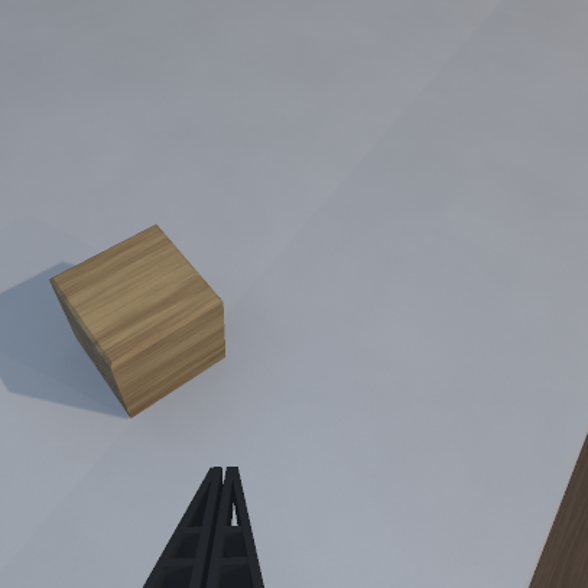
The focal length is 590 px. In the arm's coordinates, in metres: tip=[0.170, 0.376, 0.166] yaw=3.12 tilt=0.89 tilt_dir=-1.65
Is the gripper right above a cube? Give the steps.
Cube: pixel (143, 318)
Where the gripper would land if lowered vertically: (229, 544)
Gap right in the image ≈ -0.029 m
Gap up in the image ≈ 0.060 m
Image right, in the arm's axes = (cos(yaw), sin(yaw)) = (cos(3.12), sin(3.12)) = (-1.000, 0.022)
Image up, in the arm's axes = (-sin(yaw), cos(yaw)) = (-0.022, -1.000)
Move = gap right × image right + gap up × image up = -0.029 × (-1.000, 0.022) + 0.060 × (-0.022, -1.000) = (0.028, -0.061) m
Target = tip + move = (0.170, 0.376) + (0.028, -0.061) = (0.198, 0.315) m
Length of the move = √(0.028² + (-0.061)²) = 0.067 m
Lined up (within 0.02 m)? 0.067 ≥ 0.02, so no
